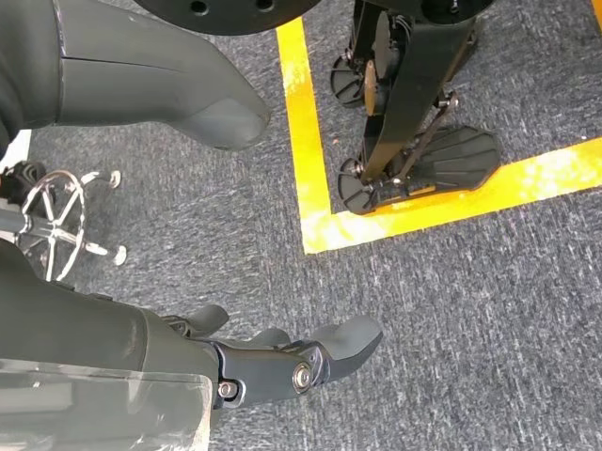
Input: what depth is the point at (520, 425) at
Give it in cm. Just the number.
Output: 56
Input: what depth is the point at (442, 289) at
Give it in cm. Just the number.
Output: 64
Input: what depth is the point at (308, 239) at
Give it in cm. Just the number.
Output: 77
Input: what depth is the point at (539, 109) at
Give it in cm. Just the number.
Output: 62
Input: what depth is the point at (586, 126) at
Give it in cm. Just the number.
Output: 59
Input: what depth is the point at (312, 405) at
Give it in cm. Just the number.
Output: 70
